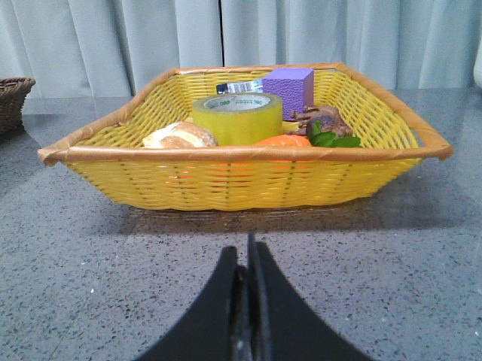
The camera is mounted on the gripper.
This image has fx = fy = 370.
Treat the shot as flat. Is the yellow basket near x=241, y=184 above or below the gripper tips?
above
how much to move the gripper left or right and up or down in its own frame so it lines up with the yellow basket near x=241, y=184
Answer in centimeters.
0.2 cm to the left, then 3.4 cm down
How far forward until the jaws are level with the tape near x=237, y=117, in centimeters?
around 30.1 cm
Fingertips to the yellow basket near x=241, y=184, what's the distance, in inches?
around 6.3 in
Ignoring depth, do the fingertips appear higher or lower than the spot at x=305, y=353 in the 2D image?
higher
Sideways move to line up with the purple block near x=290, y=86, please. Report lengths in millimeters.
64 mm to the right
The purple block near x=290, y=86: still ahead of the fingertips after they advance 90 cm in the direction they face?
no
